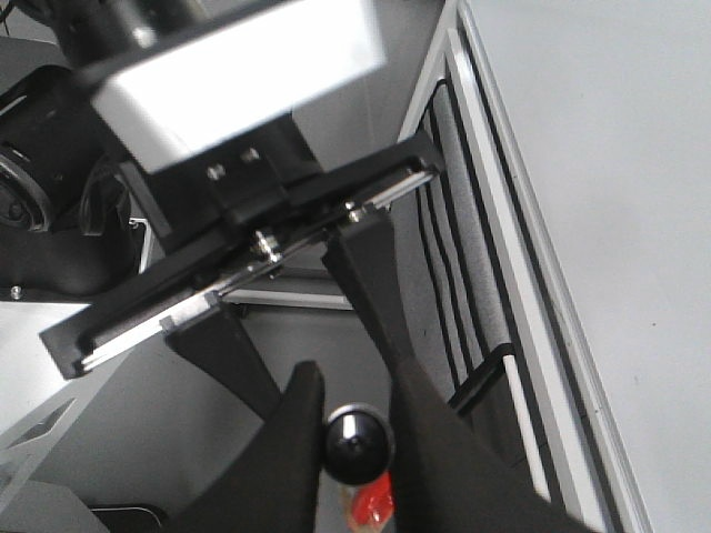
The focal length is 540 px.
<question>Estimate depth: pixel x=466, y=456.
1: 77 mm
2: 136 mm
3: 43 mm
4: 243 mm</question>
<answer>1</answer>
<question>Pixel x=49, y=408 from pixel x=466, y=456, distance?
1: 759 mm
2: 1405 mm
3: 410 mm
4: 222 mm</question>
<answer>3</answer>
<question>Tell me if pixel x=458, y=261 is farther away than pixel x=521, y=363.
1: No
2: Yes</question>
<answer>2</answer>
